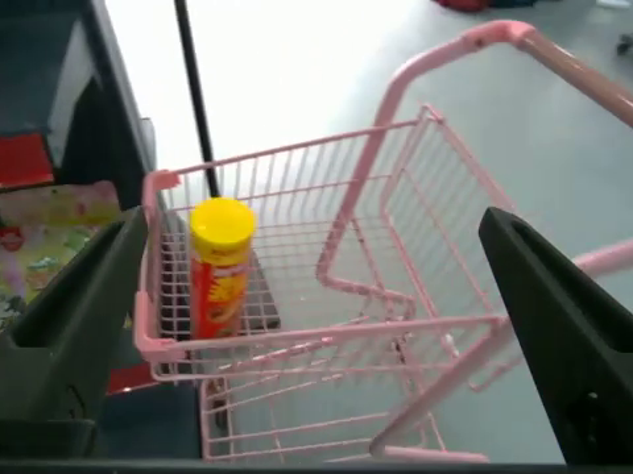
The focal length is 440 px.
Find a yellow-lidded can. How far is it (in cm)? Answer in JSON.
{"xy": [222, 219], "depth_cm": 45.4}
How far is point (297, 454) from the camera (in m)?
1.014
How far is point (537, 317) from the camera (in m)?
0.096
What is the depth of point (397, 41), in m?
2.668
